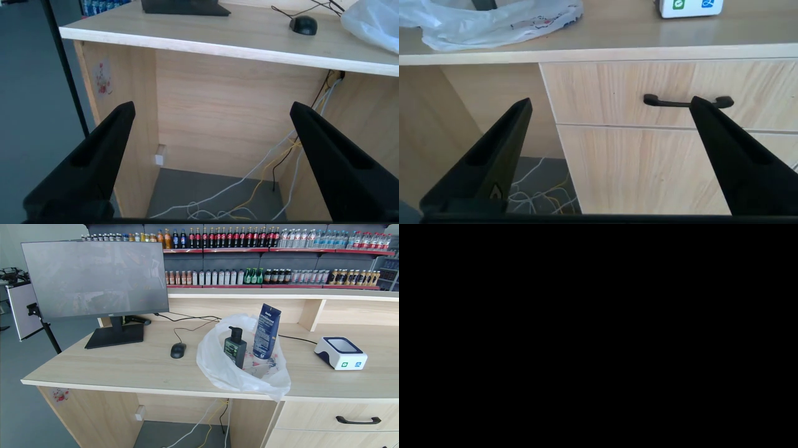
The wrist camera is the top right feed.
* **viewer distance to the drawer at (x=605, y=93) (m):** 0.33
* **the drawer at (x=605, y=93)–the surface at (x=636, y=51) distance (m):** 0.09
* **the surface at (x=574, y=126) distance from lens (m):** 0.40
* **distance between the surface at (x=520, y=126) and the surface at (x=553, y=193) (m):** 1.17
* **dist the surface at (x=548, y=163) to the surface at (x=418, y=100) (m):** 0.72
* **straight-line distance the surface at (x=574, y=126) to the surface at (x=528, y=197) (m):** 0.96
* **closer to viewer the surface at (x=418, y=100) vs the surface at (x=528, y=197):** surface at (x=418, y=100)
